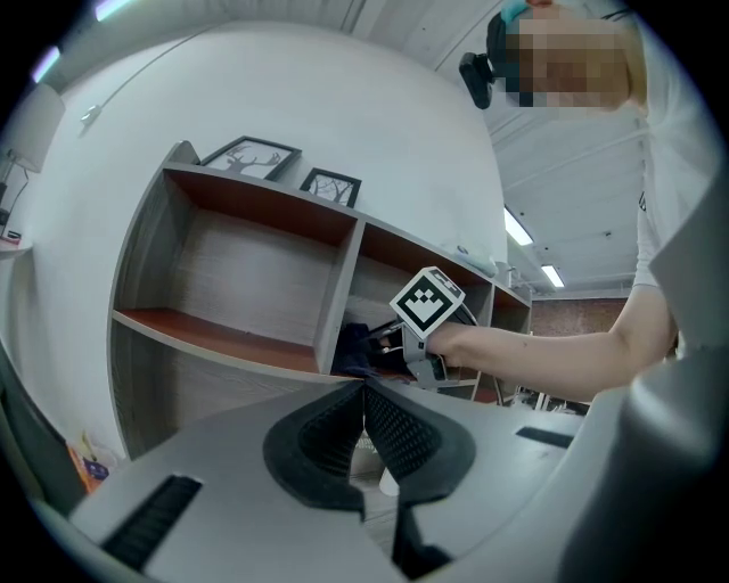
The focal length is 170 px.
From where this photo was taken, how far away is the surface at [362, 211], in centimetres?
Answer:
around 36.1 centimetres
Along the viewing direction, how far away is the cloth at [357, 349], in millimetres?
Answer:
around 273 millimetres
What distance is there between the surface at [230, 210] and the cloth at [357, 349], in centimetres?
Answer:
around 32.9 centimetres
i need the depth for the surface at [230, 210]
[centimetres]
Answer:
around 24.1 centimetres
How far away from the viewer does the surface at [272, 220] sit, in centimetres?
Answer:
around 26.3 centimetres
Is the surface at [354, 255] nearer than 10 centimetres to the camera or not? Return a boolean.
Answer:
false
